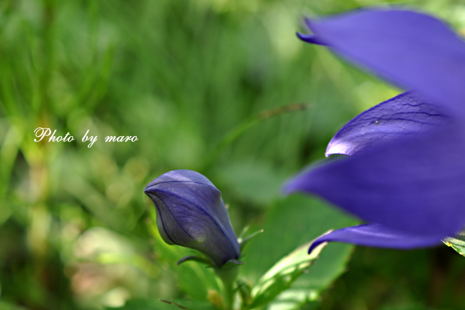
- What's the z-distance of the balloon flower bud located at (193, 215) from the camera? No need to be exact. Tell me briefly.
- Roughly 14 cm.
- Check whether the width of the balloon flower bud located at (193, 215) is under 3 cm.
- Yes
